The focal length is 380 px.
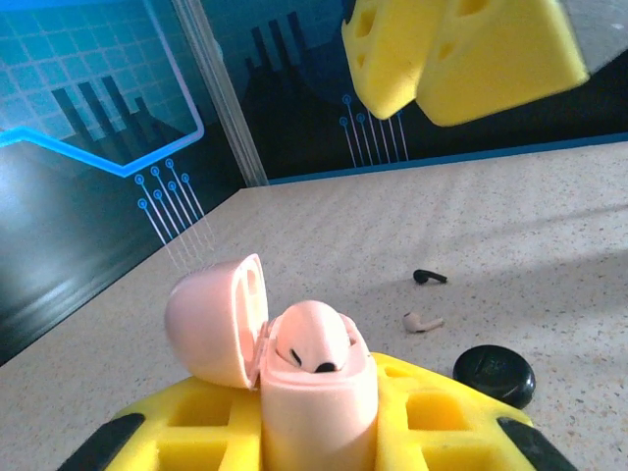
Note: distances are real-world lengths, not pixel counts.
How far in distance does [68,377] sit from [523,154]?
2.184 feet

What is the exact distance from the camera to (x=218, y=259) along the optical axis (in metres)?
0.58

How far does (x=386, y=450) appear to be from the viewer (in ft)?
0.18

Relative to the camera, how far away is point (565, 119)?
574mm

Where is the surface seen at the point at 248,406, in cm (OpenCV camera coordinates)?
(-1.1, 2.9, 6.4)

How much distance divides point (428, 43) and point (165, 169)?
0.67 metres

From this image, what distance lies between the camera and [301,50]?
70.8 centimetres

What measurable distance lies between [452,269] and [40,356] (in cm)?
51.3

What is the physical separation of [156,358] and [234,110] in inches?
22.92

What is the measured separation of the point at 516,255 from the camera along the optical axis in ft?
1.21

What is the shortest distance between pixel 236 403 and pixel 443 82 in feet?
0.30

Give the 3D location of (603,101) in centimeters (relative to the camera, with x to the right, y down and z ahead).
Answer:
(41.6, -19.1, 54.1)

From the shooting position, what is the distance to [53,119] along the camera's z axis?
0.56 meters

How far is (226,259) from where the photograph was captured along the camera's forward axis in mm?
569

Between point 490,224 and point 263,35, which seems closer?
point 490,224

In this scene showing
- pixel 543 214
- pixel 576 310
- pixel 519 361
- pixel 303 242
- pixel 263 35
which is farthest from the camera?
pixel 263 35

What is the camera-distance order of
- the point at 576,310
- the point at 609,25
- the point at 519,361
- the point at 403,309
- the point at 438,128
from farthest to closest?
the point at 438,128 > the point at 403,309 > the point at 576,310 > the point at 519,361 > the point at 609,25

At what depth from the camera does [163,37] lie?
721 mm

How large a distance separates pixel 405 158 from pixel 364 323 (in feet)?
1.49

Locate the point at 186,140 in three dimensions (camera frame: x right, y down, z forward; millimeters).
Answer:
(-254, -188, 761)

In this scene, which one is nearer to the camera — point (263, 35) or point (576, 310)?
point (576, 310)

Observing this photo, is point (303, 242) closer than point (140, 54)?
Yes

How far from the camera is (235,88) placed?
32.11 inches
